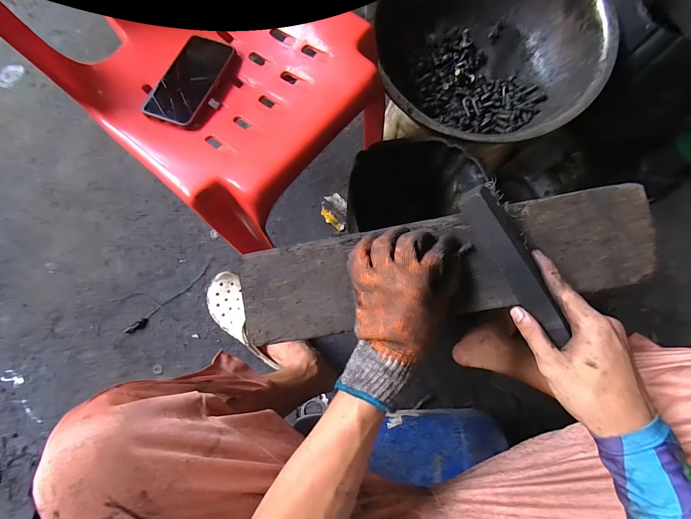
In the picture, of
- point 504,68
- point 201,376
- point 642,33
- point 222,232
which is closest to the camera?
point 201,376

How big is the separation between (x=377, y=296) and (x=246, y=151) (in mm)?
279

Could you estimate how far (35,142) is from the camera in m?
0.86

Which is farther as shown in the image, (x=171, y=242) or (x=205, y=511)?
(x=171, y=242)

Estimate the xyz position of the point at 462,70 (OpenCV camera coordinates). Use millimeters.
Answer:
(254, -409, 668)

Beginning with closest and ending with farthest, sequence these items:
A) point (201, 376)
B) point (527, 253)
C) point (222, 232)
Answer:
point (527, 253) → point (201, 376) → point (222, 232)

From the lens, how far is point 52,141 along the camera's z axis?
85.5cm

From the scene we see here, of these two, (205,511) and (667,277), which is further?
(667,277)

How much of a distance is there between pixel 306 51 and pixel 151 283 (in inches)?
25.27

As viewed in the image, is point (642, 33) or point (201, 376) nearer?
point (201, 376)

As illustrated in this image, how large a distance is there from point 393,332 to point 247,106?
0.40 m

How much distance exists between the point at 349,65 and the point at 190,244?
1.941 feet

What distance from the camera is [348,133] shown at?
881mm

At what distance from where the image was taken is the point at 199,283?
76.7 cm

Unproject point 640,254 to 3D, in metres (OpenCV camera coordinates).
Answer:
(0.338, -0.006, 0.354)

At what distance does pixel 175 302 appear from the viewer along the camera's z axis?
76.2 cm

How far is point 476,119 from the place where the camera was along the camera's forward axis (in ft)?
2.12

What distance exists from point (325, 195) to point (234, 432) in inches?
24.16

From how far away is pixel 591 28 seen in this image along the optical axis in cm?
57.9

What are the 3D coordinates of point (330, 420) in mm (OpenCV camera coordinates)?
(-15, 160, 308)

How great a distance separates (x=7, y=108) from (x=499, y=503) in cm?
144.0

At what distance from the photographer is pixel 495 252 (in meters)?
0.33

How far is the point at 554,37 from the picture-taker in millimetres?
644
